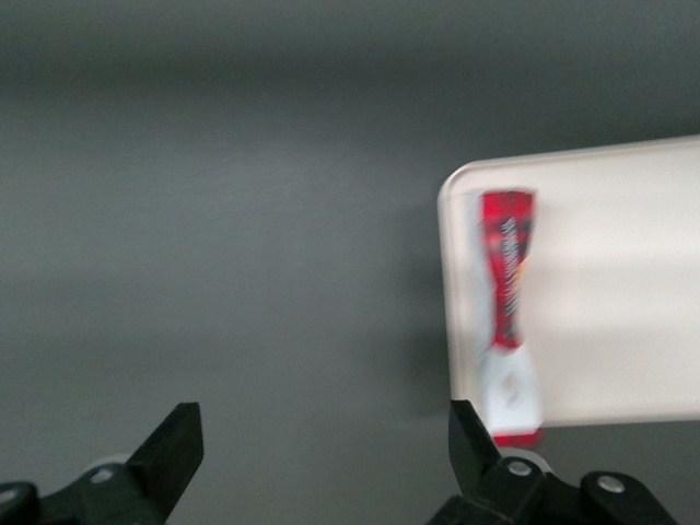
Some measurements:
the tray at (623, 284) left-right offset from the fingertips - 0.280 m right
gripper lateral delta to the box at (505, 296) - 0.128 m right
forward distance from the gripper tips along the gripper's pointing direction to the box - 0.157 m
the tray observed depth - 0.415 m
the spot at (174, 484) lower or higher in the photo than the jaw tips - lower
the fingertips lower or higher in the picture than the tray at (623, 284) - lower
